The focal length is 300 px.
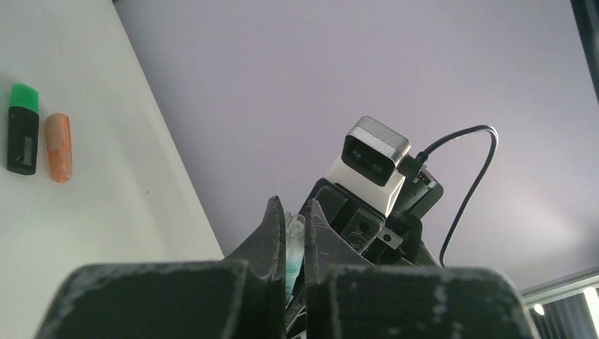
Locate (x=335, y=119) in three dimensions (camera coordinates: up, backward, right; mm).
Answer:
(123, -725, 83)

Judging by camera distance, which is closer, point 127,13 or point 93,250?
point 93,250

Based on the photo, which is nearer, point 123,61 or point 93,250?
point 93,250

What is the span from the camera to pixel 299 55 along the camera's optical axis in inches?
28.10

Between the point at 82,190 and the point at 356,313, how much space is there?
1.476 feet

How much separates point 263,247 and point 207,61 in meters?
0.727

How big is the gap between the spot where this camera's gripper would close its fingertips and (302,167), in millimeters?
591

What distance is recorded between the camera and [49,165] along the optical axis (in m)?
0.348

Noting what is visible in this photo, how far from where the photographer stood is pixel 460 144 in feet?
2.350

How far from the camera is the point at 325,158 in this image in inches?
28.95

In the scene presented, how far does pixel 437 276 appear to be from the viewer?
3.3cm

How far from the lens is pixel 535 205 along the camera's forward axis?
2.358ft

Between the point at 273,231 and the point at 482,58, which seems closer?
the point at 273,231

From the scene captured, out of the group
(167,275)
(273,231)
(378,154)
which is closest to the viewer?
(167,275)

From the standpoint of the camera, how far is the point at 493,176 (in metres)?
0.719

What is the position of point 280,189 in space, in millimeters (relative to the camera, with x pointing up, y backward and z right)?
(-47, -747, -52)

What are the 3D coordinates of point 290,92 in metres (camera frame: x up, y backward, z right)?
(0.187, -0.723, -0.025)

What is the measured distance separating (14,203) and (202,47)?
0.537m

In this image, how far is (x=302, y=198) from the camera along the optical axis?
0.747 metres

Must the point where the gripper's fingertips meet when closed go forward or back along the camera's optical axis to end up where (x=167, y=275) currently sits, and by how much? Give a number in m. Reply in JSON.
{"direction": "back", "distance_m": 0.116}

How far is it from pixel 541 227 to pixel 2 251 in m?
0.960

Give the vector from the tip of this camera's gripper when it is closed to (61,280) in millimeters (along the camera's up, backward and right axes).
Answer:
(-97, -163, -247)

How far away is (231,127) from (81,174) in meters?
0.382

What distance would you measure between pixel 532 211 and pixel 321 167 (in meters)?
0.517

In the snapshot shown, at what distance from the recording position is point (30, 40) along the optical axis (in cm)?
39.0

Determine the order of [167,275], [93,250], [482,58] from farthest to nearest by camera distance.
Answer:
1. [482,58]
2. [93,250]
3. [167,275]

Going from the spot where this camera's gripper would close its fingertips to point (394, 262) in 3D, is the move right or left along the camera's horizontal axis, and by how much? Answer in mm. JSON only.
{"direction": "right", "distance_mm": 87}
